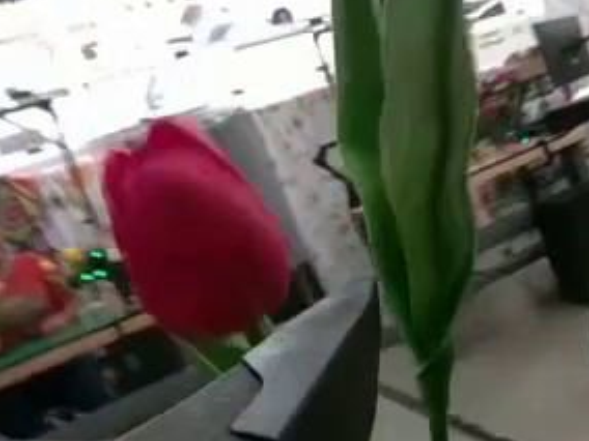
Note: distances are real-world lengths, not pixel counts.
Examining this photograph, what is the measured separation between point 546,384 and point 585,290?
907 mm

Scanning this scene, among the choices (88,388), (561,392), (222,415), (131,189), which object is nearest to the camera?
(222,415)

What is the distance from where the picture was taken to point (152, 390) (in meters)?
2.97

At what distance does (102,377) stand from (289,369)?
3192 millimetres

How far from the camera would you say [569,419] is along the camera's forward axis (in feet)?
7.67

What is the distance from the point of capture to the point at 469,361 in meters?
3.25

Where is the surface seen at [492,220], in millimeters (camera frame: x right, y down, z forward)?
(1137, 2, 3740)

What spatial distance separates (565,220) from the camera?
333.7 cm

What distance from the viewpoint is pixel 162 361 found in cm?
310.4

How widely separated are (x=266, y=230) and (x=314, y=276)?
17.320 feet

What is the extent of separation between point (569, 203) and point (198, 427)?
11.653 feet

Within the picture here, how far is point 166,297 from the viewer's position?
13.5cm

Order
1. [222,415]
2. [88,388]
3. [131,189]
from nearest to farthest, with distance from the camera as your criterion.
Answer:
[222,415]
[131,189]
[88,388]

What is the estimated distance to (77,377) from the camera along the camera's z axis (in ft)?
10.09

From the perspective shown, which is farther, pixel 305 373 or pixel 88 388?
pixel 88 388

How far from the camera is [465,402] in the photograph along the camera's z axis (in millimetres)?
2841

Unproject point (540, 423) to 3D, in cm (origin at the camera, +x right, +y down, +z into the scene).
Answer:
(90.9, 76.0, 239.5)

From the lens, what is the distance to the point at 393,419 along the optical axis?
3.01 m

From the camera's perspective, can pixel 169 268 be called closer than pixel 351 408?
No

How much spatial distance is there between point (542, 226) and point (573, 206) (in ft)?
0.85

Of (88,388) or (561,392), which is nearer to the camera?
(561,392)

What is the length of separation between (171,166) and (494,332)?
11.730 ft

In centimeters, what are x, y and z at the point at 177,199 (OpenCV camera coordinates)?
(-2.1, -0.4, 13.1)
